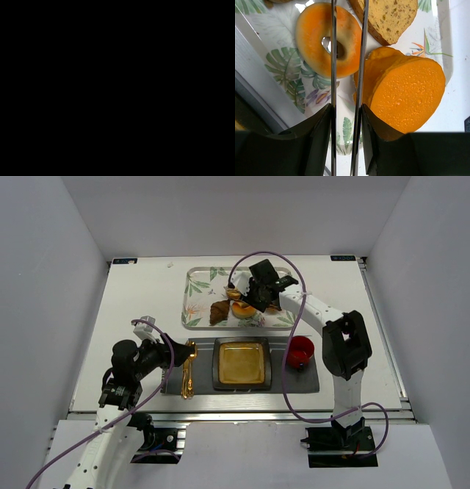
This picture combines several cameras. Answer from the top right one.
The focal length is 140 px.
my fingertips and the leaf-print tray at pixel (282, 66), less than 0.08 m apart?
No.
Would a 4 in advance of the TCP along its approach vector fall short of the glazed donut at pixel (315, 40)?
No.
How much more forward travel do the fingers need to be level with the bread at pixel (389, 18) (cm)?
12 cm.
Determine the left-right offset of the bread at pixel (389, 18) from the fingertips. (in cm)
Right: 6 cm.
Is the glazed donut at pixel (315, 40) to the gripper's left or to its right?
Left.
